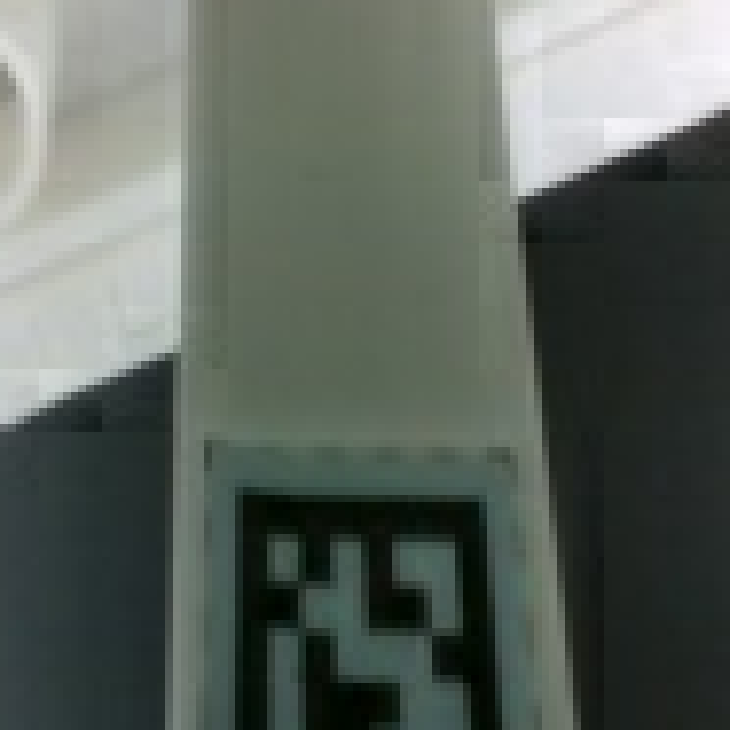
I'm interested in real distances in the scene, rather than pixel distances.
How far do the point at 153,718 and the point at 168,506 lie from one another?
0.053 metres

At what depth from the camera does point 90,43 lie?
0.304m

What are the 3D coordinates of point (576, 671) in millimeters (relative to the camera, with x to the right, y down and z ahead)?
(69, 56, 403)

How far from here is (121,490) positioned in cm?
36.0

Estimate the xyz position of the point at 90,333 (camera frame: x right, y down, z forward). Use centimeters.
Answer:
(-6.8, -0.4, 30.4)

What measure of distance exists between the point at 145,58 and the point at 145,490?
0.085 metres

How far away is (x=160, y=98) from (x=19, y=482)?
9.3 centimetres

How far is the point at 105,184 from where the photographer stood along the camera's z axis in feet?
0.963

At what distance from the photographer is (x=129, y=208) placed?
11.54 inches

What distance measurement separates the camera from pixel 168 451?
356 millimetres

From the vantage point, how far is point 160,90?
0.304 metres

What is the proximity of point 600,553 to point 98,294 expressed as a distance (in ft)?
0.547

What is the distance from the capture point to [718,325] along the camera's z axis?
0.356 meters

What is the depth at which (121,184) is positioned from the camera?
0.292m

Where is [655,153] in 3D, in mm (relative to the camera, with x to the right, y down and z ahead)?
(76, -31, 333)

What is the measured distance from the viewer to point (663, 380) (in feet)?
1.188
